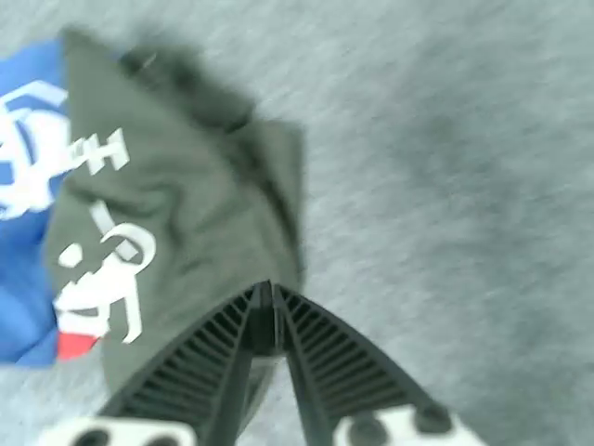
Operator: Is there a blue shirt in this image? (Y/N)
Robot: Y.
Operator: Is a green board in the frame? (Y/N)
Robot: N.
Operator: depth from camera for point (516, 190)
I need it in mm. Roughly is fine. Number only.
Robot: 265
